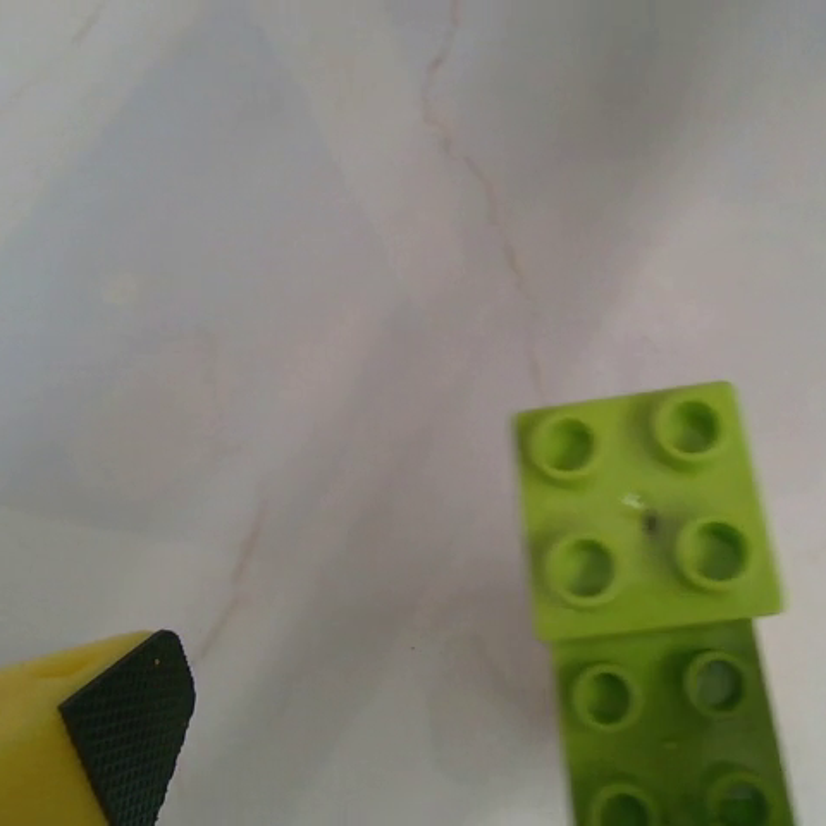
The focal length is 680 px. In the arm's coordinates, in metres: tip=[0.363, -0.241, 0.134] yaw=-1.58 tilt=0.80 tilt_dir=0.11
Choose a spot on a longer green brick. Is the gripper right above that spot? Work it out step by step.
Longer green brick: at (677, 725)
Going straight down, the gripper lands at: (565, 658)
Offset right in the image: about 0.021 m
Offset up in the image: about -0.009 m
Image right, in the arm's axes = (cos(yaw), sin(yaw)) = (cos(-1.58), sin(-1.58)) = (-0.009, -1.000)
Image up, in the arm's axes = (-sin(yaw), cos(yaw)) = (1.000, -0.009)
Move = offset right * image right + offset up * image up = 0.021 * (-0.009, -1.000) + (-0.009) * (1.000, -0.009) = (-0.009, -0.021) m
Goal = tip + move = (0.363, -0.241) + (-0.009, -0.021) = (0.354, -0.262) m
Length of the move = sqrt((-0.009)^2 + (-0.021)^2) = 0.023 m
Lined up (within 0.02 m)? 0.023 >= 0.02, so no
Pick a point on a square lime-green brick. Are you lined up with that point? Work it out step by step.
Square lime-green brick: at (646, 499)
Going straight down, the gripper lands at: (565, 658)
Offset right in the image: about 0.019 m
Offset up in the image: about 0.021 m
Image right, in the arm's axes = (cos(yaw), sin(yaw)) = (cos(-1.58), sin(-1.58)) = (-0.009, -1.000)
Image up, in the arm's axes = (-sin(yaw), cos(yaw)) = (1.000, -0.009)
Move = offset right * image right + offset up * image up = 0.019 * (-0.009, -1.000) + 0.021 * (1.000, -0.009) = (0.021, -0.019) m
Goal = tip + move = (0.363, -0.241) + (0.021, -0.019) = (0.384, -0.260) m
Length of the move = sqrt(0.021^2 + (-0.019)^2) = 0.028 m
Lined up (within 0.02 m)? 0.028 >= 0.02, so no
